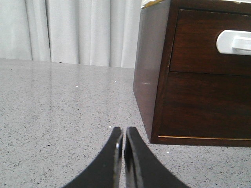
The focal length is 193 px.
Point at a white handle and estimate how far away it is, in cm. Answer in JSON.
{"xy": [235, 41], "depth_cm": 25.1}
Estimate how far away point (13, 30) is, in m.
0.72
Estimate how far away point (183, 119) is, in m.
0.29
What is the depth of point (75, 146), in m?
0.28
